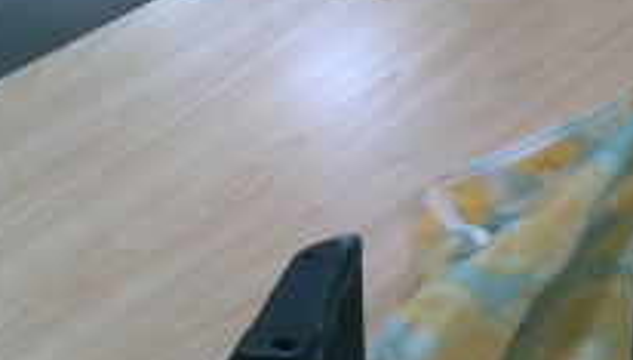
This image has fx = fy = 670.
For this photo, is point <78, 281> or point <7, 23> closer to the camera? Point <78, 281>, by the look of it.
I want to know how far point <219, 87> is from the camera. It's 405 millimeters away.
which is nearer, point <275, 20> or point <305, 109> Point <305, 109>.
please estimate depth for point <603, 38> It's 375 millimeters away.
